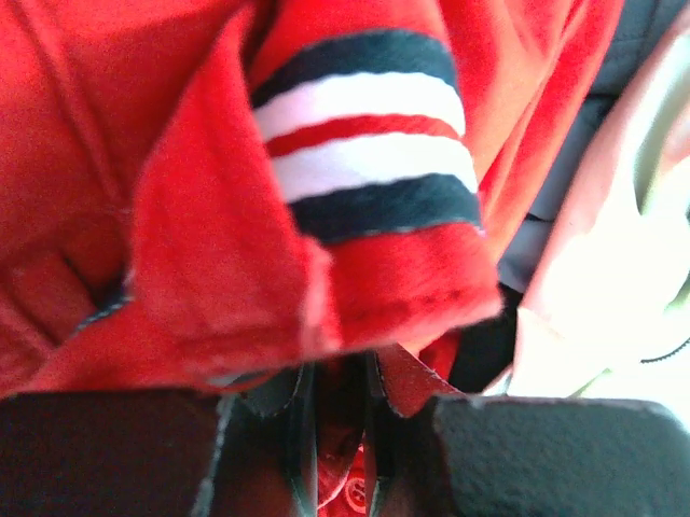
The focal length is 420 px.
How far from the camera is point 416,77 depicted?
9.2cm

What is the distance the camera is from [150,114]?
0.10 metres

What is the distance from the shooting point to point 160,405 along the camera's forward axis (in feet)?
0.11

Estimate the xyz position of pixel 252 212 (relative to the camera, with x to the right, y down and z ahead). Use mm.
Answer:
(-19, -10, 84)

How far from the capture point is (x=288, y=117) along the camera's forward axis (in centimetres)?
8.8

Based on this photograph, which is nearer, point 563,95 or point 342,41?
point 342,41

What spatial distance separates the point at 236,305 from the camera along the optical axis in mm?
86

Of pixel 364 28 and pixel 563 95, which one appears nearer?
pixel 364 28

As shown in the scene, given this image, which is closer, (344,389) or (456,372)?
(344,389)

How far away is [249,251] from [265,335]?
1.7 cm

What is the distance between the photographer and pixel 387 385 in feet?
0.26

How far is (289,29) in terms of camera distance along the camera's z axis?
3.55 inches

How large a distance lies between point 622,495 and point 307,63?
0.09m

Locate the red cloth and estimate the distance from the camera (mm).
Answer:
[194, 248], 87 mm

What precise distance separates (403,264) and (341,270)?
1.2 cm

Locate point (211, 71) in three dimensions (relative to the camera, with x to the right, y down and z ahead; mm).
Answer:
(-29, -41, 89)

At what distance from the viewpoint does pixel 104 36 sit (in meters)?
0.09

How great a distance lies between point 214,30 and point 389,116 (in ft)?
0.15
